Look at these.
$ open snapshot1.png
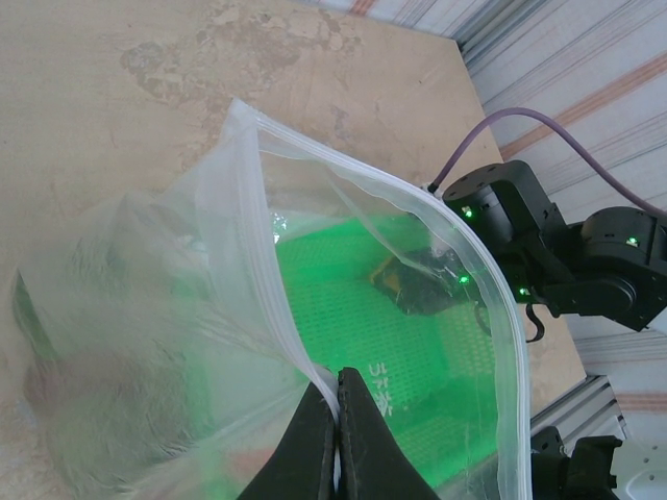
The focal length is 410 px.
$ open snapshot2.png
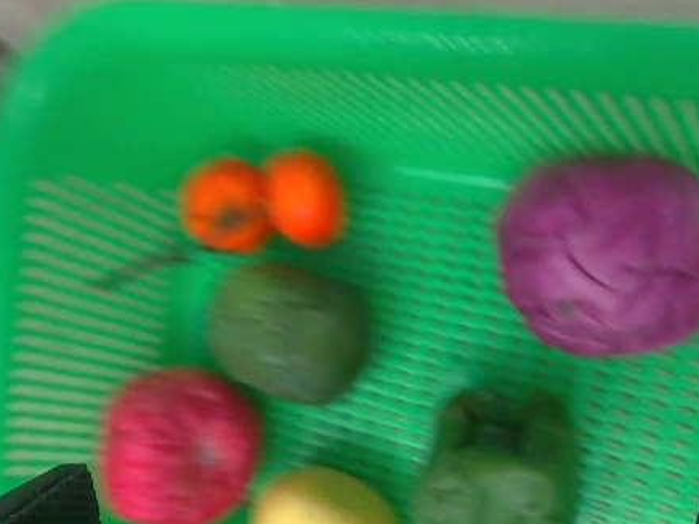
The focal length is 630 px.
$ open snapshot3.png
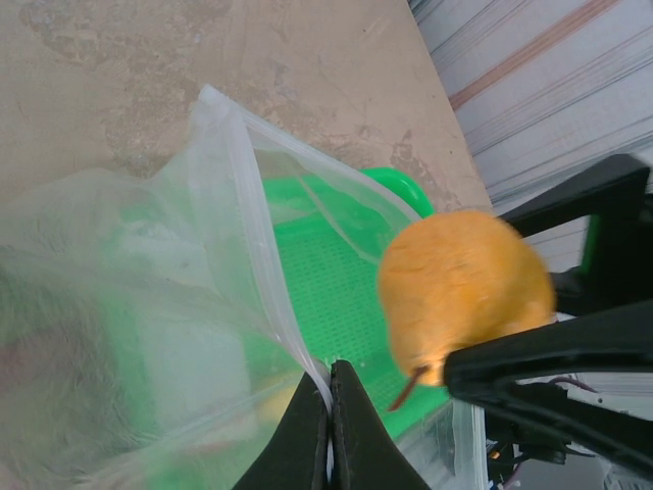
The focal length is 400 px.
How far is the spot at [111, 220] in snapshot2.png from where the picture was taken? It's roughly 0.293 meters from the lens.
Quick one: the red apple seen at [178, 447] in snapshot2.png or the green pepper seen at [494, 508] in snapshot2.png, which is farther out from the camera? The farther one is the red apple.
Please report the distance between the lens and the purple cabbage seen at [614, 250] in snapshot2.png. Close to 0.184 meters.
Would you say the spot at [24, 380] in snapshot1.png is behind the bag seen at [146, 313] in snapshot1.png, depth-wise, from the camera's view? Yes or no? No.
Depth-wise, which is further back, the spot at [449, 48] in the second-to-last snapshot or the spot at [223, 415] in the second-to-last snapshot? The spot at [223, 415] in the second-to-last snapshot, I'd say.
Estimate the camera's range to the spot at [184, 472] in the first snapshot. It's 0.345 meters away.
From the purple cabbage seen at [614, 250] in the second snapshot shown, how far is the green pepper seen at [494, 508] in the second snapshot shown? It comes to 0.094 meters.
